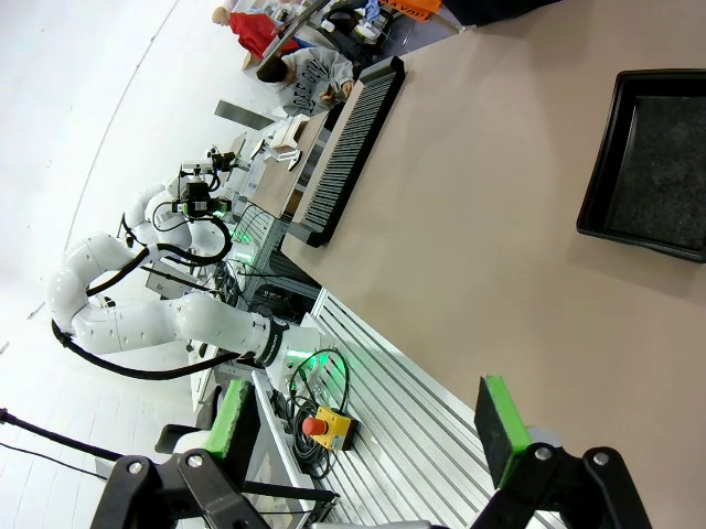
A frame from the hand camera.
As far as I can tell, the spot at pixel (470, 17) is 0.6m from the camera.
Of the two, the spot at pixel (43, 278) and the spot at pixel (598, 22), the farther is the spot at pixel (43, 278).
The camera sees the spot at pixel (220, 89) at a depth of 4.4m.
The z-distance from the camera to the spot at pixel (233, 14) is 2.7m.
The spot at pixel (618, 378) sits 0.3m from the camera.
In this image, the depth of the spot at pixel (86, 420) is roughly 2.9m.
